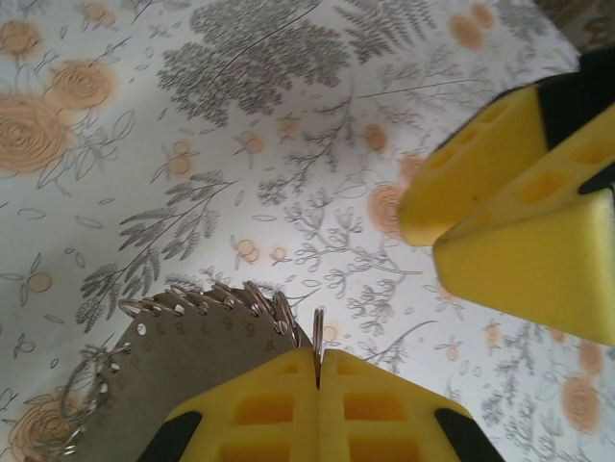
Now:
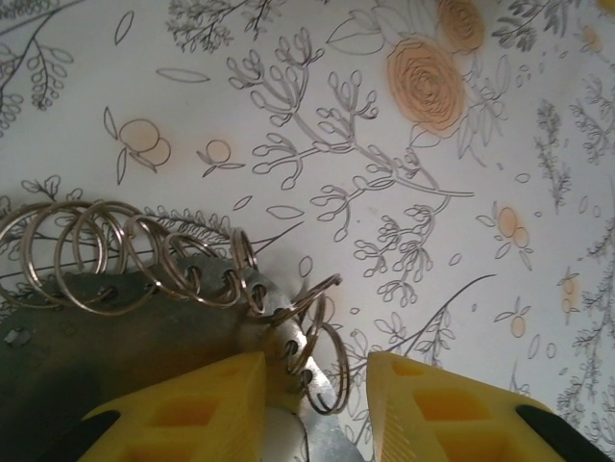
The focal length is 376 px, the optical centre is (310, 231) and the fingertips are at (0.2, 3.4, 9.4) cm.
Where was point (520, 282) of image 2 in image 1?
[454, 326]
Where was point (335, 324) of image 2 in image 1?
[336, 342]
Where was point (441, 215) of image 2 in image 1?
[400, 285]
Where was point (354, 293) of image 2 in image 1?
[346, 326]
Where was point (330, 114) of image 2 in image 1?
[335, 231]
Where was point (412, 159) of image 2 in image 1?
[382, 253]
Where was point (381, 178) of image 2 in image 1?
[363, 264]
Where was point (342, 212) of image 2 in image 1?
[341, 283]
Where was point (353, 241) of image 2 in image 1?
[346, 298]
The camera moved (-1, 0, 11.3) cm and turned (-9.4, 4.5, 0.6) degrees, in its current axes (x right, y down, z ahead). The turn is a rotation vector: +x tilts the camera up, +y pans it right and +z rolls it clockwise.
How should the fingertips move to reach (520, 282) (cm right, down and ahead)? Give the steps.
Match in image 1: (454, 326)
Lens distortion: small
Without the rotation = (454, 326) rotated by (9.4, -4.5, -0.6) degrees = (418, 260)
Shift in x = 418 − 520 = -102 px
Pixels from centre = 418 − 310 = 108 px
Depth = (focal length × move right − pixels from centre × move ahead) ÷ shift = (376 × (-1) − 108 × 11.3) ÷ (-102) = (-376 − 1220.4) ÷ (-102) = -1596.4 ÷ (-102) = 15.7 cm
Right of the camera = (x − centre x) × depth ÷ focal length = (520 − 310) × 15.7 ÷ 376 = 8.8 cm
Down from the camera = (y − centre y) × depth ÷ focal length = (282 − 231) × 15.7 ÷ 376 = 2.1 cm
From the fingertips = (right, down, depth) − fingertips = (8.8, 2.1, 15.7) − (0.2, 3.4, 9.4) = (8.6, -1.3, 6.3) cm
Is that point where the fingertips would close? no
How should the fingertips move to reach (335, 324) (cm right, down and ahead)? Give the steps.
Match in image 1: (336, 342)
Lens distortion: small
Without the rotation = (336, 342) rotated by (9.4, -4.5, -0.6) degrees = (307, 277)
Shift in y = 277 − 324 = -47 px
Pixels from centre = 277 − 231 = 46 px
Depth = (focal length × move down − pixels from centre × move ahead) ÷ shift = (376 × 0 − 46 × 11.3) ÷ (-47) = (0 − 519.8) ÷ (-47) = -519.8 ÷ (-47) = 11.1 cm
Right of the camera = (x − centre x) × depth ÷ focal length = (335 − 310) × 11.1 ÷ 376 = 0.7 cm
Down from the camera = (y − centre y) × depth ÷ focal length = (324 − 231) × 11.1 ÷ 376 = 2.7 cm
From the fingertips = (right, down, depth) − fingertips = (0.7, 2.7, 11.1) − (0.2, 3.4, 9.4) = (0.5, -0.7, 1.7) cm
Is that point where the fingertips would close? no
